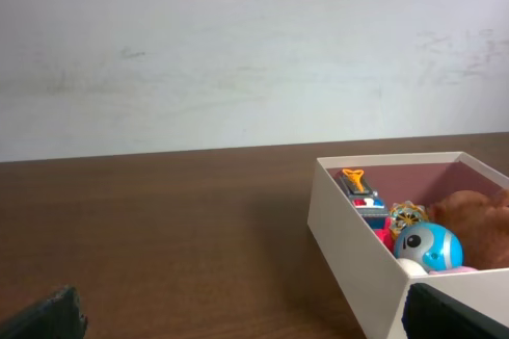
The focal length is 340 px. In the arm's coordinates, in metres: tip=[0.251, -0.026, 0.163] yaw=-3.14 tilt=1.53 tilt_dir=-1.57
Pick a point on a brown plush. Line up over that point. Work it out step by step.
Brown plush: pixel (503, 234)
Spot straight below the gripper: below the picture
Error right in the picture ≈ 0.230 m
Error up in the picture ≈ 0.173 m
Picture right, in the arm's axes = (cos(yaw), sin(yaw)) = (cos(-3.14), sin(-3.14)) = (-1.000, -0.002)
Picture up, in the arm's axes = (-sin(yaw), cos(yaw)) = (0.002, -1.000)
Move = error right * picture right + error up * picture up = 0.230 * (-1.000, -0.002) + 0.173 * (0.002, -1.000) = (-0.230, -0.173) m
New position = tip + move = (0.251, -0.026) + (-0.230, -0.173) = (0.021, -0.199) m
Length of the move = sqrt((-0.230)^2 + (-0.173)^2) = 0.288 m
Lined up already (within 0.02 m)? 0.288 >= 0.02, so no
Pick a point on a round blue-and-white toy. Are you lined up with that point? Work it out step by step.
Round blue-and-white toy: pixel (427, 244)
Spot straight below the gripper: below the picture
Error right in the picture ≈ 0.162 m
Error up in the picture ≈ 0.168 m
Picture right, in the arm's axes = (cos(yaw), sin(yaw)) = (cos(-3.14), sin(-3.14)) = (-1.000, -0.002)
Picture up, in the arm's axes = (-sin(yaw), cos(yaw)) = (0.002, -1.000)
Move = error right * picture right + error up * picture up = 0.162 * (-1.000, -0.002) + 0.168 * (0.002, -1.000) = (-0.162, -0.168) m
New position = tip + move = (0.251, -0.026) + (-0.162, -0.168) = (0.089, -0.194) m
Length of the move = sqrt((-0.162)^2 + (-0.168)^2) = 0.233 m
Lined up (within 0.02 m)? 0.233 >= 0.02, so no
